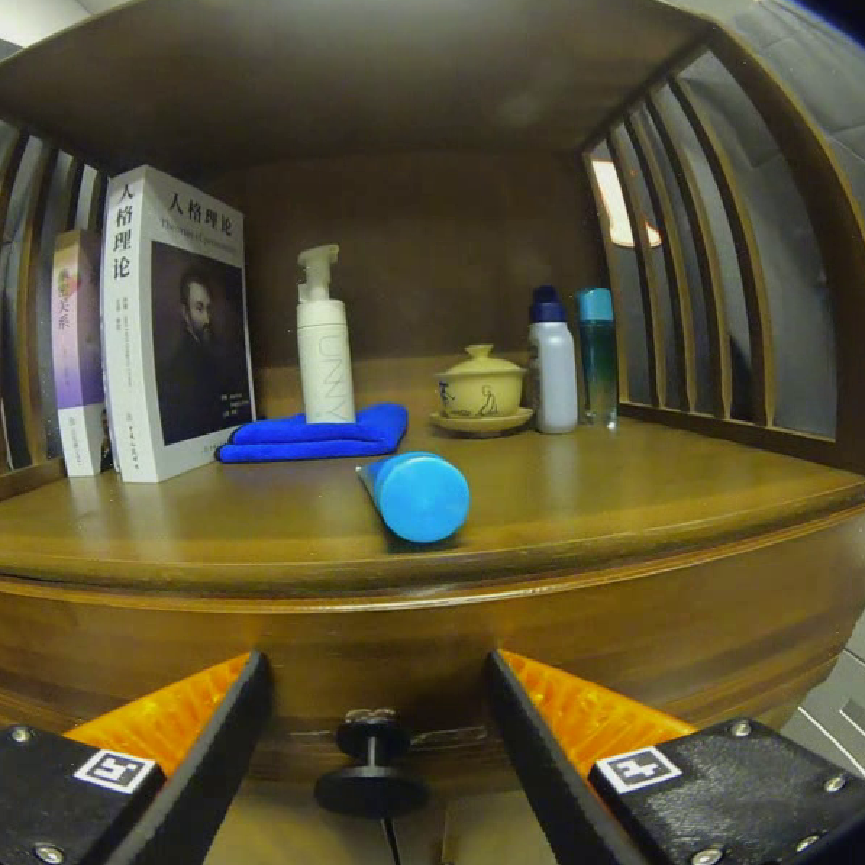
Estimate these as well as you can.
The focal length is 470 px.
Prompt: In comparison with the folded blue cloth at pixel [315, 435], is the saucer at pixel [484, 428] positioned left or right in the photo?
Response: right

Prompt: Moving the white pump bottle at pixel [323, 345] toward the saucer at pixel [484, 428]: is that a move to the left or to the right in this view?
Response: right

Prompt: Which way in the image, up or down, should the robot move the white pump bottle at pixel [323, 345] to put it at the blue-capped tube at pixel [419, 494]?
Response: down

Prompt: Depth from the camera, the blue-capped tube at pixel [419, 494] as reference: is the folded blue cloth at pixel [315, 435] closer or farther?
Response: farther

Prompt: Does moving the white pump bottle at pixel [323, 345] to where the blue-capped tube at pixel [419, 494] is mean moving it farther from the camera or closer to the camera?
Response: closer

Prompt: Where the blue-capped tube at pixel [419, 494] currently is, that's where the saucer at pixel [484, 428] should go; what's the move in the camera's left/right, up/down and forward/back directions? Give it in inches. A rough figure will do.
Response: left 3 inches, down 2 inches, back 8 inches

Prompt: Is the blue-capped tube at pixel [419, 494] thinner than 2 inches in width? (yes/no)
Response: yes

